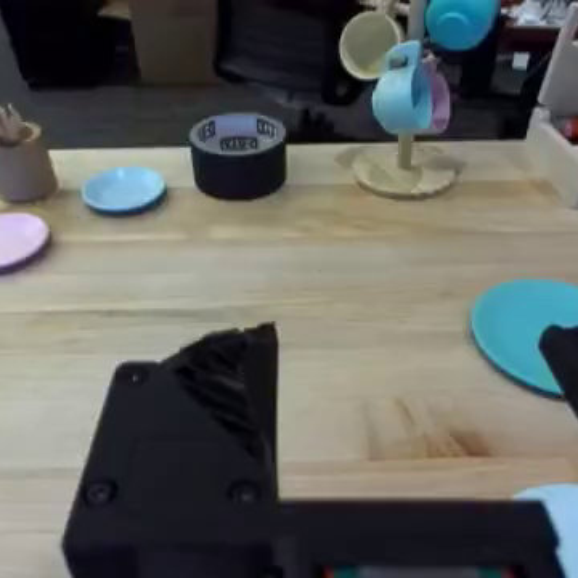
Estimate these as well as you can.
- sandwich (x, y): Sandwich not found
